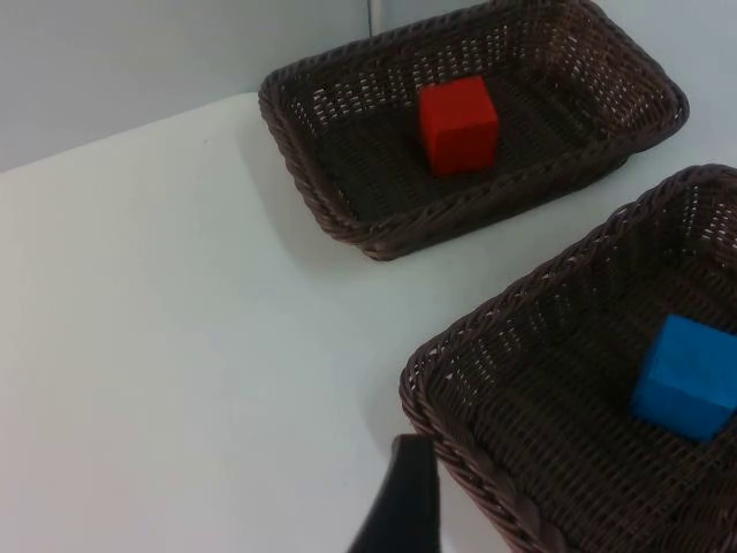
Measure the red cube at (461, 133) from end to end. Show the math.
Actual size ≈ 6.8 cm
Opposite edges: (452, 82), (468, 171)
Size in the image = √((468 − 452)² + (171 − 82)²) = 90 px
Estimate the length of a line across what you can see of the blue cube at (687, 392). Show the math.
Actual size ≈ 6.7 cm
Opposite edges: (673, 431), (711, 328)
Size in the image = √((711 − 673)² + (431 − 328)²) = 110 px
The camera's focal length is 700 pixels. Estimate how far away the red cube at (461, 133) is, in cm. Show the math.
Depth = focal length × actual size / size in the image = 700 × 6.8 / 90 = 52.9 cm
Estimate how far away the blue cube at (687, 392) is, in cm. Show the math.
Depth = focal length × actual size / size in the image = 700 × 6.7 / 110 = 42.6 cm
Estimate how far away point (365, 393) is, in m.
0.483
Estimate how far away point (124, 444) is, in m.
0.472
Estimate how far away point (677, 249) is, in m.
0.516
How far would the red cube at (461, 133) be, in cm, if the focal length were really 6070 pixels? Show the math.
Depth = focal length × actual size / size in the image = 6070 × 6.8 / 90 = 458.6 cm
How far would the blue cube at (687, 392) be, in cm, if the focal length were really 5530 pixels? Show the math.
Depth = focal length × actual size / size in the image = 5530 × 6.7 / 110 = 336.8 cm
